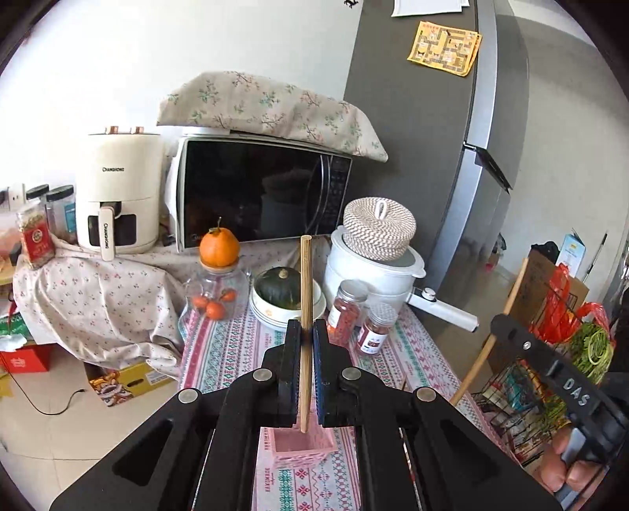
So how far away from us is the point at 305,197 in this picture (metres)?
It's 0.625 m away.
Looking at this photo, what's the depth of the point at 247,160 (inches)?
Estimated at 18.8 in.
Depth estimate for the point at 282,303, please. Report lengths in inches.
It's about 19.1 in away.
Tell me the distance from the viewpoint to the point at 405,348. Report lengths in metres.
Roughly 0.528 m from the viewpoint.
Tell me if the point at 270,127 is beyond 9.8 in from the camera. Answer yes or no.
Yes.
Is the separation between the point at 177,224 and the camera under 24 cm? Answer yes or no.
No.
